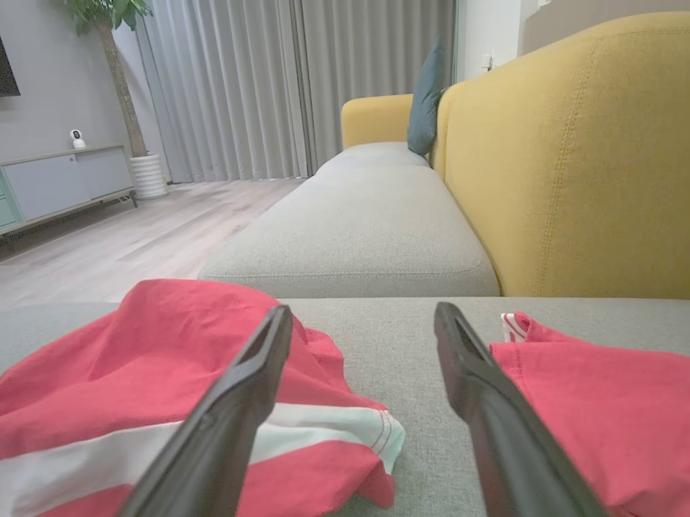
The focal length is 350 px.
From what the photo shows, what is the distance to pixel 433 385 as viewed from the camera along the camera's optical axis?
259 mm

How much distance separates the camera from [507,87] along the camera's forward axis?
661mm

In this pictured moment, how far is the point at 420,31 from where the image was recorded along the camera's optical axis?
3278 mm

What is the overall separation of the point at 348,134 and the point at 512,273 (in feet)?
8.251

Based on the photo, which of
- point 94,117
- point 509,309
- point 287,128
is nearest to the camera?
point 509,309

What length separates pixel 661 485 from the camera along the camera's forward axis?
0.142m

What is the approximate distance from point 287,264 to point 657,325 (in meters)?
0.513

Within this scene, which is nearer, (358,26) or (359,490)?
(359,490)

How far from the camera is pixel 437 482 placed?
18.9cm

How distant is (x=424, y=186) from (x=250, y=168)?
315.1 cm

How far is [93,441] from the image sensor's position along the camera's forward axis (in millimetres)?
170

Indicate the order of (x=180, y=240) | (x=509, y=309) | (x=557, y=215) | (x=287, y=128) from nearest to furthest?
(x=509, y=309) < (x=557, y=215) < (x=180, y=240) < (x=287, y=128)

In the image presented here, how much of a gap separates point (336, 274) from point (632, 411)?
1.502 ft

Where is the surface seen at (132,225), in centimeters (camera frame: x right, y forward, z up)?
(-143.7, 245.9, 21.9)

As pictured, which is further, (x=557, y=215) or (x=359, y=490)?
(x=557, y=215)

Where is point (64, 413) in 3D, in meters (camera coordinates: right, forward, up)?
(-0.148, 0.181, -0.082)

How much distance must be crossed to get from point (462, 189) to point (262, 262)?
2.107 feet

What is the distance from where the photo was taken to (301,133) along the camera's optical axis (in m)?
3.688

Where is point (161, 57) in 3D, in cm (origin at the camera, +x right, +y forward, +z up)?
(-179.3, 363.1, 196.1)

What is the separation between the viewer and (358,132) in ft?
9.284

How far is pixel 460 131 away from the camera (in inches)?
44.72

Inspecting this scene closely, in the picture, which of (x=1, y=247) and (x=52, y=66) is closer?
(x=1, y=247)

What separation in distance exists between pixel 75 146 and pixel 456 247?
3243mm
